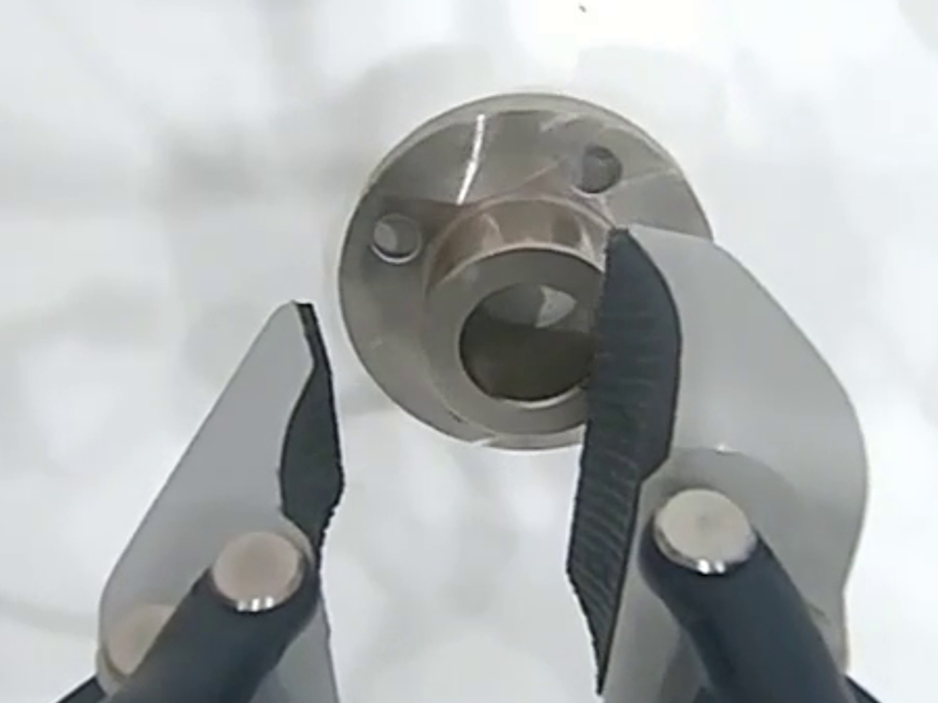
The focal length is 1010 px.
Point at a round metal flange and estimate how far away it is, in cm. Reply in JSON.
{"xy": [473, 263], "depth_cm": 12.7}
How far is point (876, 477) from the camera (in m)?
0.172
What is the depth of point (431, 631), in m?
0.191
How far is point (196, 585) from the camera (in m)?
0.087
